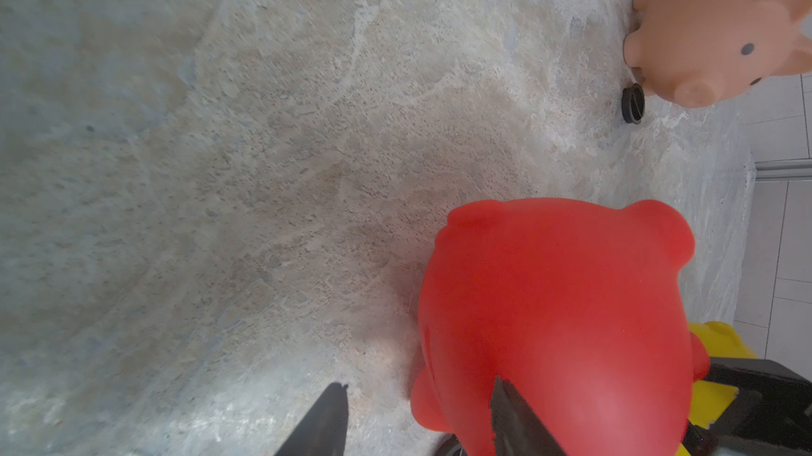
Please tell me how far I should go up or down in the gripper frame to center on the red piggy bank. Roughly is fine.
up by 2 cm

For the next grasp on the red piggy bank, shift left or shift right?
right

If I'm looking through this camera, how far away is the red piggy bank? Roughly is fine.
10 cm

